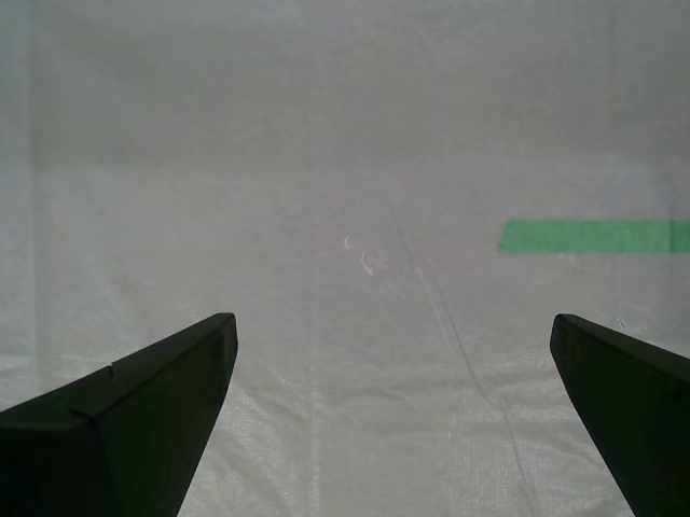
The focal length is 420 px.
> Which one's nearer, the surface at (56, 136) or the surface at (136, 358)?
the surface at (136, 358)
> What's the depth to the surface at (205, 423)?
3.5 inches
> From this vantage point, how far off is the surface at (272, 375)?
9.9 inches
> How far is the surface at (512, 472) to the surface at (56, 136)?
13.5 inches
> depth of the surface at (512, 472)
9.6 inches
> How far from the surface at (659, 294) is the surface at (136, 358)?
10.5 inches
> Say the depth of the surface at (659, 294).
9.4 inches
